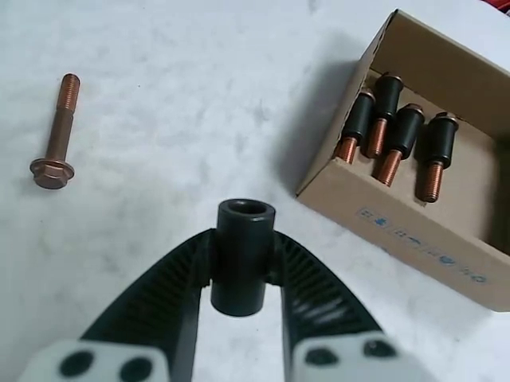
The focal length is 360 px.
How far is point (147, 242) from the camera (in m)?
0.20
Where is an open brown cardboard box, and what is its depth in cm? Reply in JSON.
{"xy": [398, 227], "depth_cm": 19.7}
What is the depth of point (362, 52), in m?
0.31
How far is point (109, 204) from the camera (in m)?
0.21
